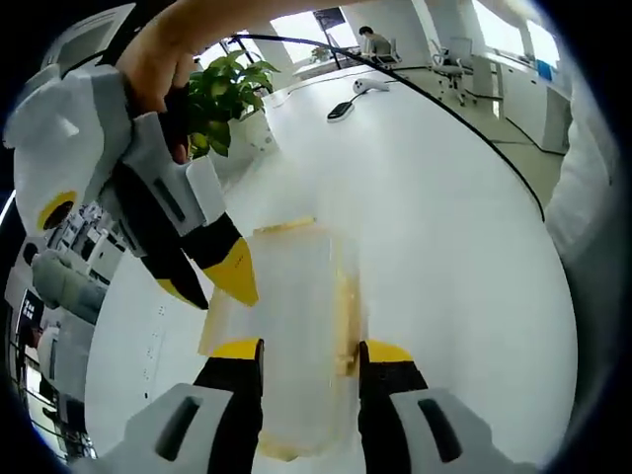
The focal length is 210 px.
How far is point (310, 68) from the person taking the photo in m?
2.598

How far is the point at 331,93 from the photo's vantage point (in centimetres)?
69.8

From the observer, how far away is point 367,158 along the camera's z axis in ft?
1.069

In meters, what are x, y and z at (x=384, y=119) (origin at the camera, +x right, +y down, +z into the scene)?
(0.164, -0.284, 0.396)

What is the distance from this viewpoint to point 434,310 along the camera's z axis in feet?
0.527

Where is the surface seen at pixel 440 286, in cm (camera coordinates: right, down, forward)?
(12.3, 4.0, 17.0)

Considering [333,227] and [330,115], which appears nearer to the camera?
[333,227]

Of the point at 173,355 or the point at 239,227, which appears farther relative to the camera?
the point at 239,227

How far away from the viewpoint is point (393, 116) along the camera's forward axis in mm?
396

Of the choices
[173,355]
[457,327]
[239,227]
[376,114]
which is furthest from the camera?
[376,114]

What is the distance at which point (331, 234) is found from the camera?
259 millimetres

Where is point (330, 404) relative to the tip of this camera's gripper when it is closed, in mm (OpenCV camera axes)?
(18, 91, 20)

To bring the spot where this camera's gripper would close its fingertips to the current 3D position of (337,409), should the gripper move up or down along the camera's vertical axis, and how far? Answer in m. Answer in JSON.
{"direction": "down", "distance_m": 0.093}

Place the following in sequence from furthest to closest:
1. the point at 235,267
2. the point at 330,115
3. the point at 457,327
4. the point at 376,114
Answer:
the point at 330,115 > the point at 376,114 > the point at 457,327 > the point at 235,267

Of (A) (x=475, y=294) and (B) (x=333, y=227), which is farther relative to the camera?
(B) (x=333, y=227)

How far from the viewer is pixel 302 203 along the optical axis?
0.315 m

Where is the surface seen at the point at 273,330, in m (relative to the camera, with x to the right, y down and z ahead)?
(-0.043, 0.092, 0.210)

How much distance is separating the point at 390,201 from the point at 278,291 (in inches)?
7.02

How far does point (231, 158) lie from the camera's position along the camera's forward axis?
1.558 ft

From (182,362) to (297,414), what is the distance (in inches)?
7.40

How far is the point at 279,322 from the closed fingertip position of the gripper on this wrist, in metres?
0.100

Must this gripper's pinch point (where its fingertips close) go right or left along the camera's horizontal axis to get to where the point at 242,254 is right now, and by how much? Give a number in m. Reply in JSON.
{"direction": "left", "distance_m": 0.037}

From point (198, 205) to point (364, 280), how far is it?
0.169 m

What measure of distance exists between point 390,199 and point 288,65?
16.545 ft

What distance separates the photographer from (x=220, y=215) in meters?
0.097

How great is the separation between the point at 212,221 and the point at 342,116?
506 mm

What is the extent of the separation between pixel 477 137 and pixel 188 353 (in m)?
0.601
